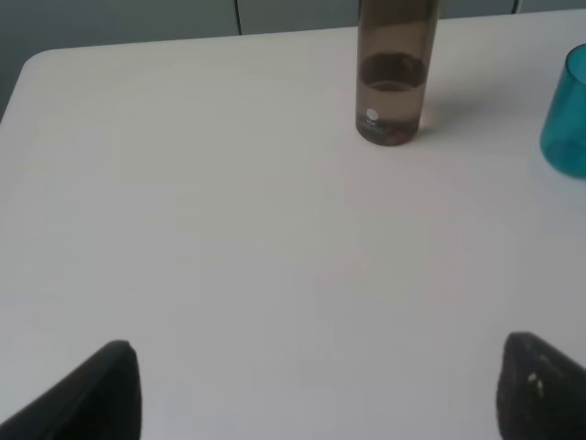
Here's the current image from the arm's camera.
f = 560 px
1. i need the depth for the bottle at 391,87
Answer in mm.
Estimated at 459 millimeters.
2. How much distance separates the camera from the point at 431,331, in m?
Around 0.386 meters.
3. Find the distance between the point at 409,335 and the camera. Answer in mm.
The point at 409,335 sits about 384 millimeters away.
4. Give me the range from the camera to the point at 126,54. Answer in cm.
Approximately 61.9 centimeters.
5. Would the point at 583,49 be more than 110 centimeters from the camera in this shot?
no
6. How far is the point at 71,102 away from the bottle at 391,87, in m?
About 0.321 meters.
